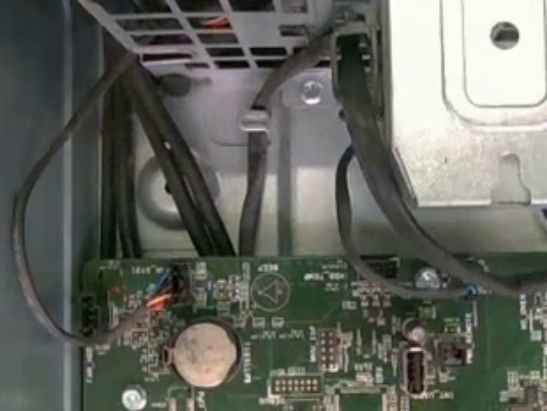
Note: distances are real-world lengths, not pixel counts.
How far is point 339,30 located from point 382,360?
10.7cm

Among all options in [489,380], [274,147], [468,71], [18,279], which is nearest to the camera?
[468,71]

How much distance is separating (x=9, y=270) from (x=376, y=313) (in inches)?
4.23

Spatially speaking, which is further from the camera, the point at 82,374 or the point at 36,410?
the point at 82,374

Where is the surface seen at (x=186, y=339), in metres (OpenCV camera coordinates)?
(-0.027, 0.042, 0.221)

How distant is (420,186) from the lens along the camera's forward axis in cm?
14.2

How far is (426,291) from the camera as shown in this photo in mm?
219

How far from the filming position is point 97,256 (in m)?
0.242

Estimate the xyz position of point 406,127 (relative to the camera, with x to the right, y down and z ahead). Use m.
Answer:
(0.028, -0.016, 0.143)

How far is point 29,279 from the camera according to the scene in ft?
0.630

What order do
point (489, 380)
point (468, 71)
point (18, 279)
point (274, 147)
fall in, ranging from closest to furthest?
point (468, 71), point (18, 279), point (489, 380), point (274, 147)

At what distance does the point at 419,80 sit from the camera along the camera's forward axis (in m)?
0.143

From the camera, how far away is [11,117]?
7.59 inches

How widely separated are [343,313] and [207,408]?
53 millimetres

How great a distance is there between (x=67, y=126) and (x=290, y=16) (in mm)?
71

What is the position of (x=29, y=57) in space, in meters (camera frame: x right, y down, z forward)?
(-0.067, -0.041, 0.204)

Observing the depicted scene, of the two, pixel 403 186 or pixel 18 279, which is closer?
pixel 403 186

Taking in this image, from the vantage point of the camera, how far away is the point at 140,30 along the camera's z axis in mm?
201

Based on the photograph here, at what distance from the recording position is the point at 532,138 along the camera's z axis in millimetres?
141

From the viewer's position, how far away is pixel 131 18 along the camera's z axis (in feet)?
0.626

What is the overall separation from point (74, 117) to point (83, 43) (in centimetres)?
3.5

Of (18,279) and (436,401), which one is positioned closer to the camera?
(18,279)
